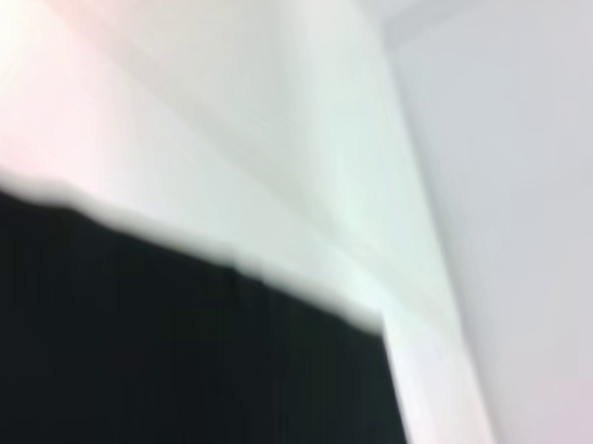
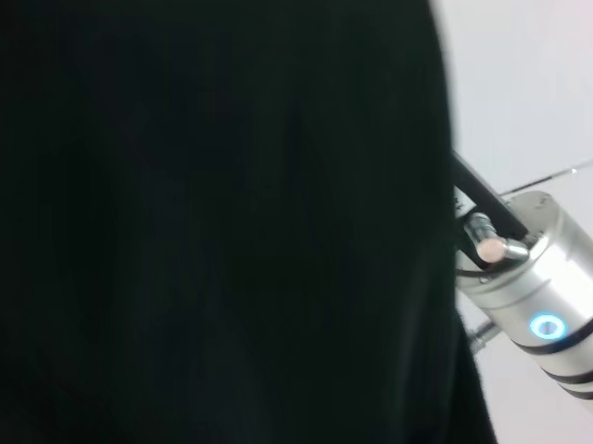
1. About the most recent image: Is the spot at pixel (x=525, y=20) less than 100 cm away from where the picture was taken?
Yes.
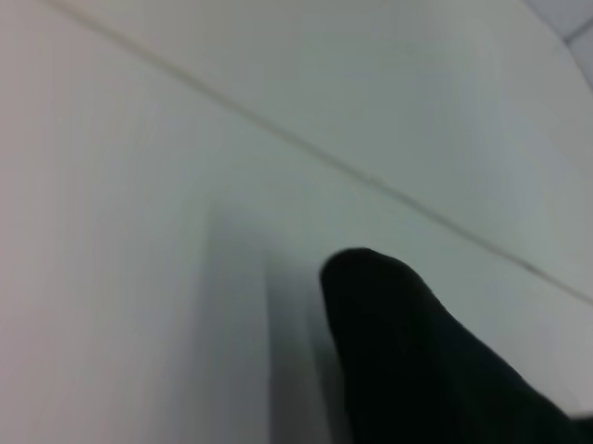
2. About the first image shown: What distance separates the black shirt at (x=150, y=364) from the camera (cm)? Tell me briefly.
Depth: 32.0 cm.
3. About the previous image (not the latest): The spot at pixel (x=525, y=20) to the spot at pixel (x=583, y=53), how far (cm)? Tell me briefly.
That's roughly 6.2 cm.
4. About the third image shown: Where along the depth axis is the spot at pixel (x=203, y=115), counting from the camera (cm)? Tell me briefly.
Maybe 27.8 cm.
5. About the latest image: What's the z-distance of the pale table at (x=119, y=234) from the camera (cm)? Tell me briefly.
Estimated at 21.2 cm.
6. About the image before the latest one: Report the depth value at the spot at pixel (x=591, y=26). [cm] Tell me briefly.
60.6 cm from the camera.
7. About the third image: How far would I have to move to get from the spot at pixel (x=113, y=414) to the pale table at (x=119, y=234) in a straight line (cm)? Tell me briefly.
My estimate is 5.9 cm.
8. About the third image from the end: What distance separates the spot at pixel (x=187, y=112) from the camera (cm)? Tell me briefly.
The camera is 45.6 cm from the spot at pixel (x=187, y=112).
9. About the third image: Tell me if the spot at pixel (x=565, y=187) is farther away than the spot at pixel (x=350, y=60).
Yes.
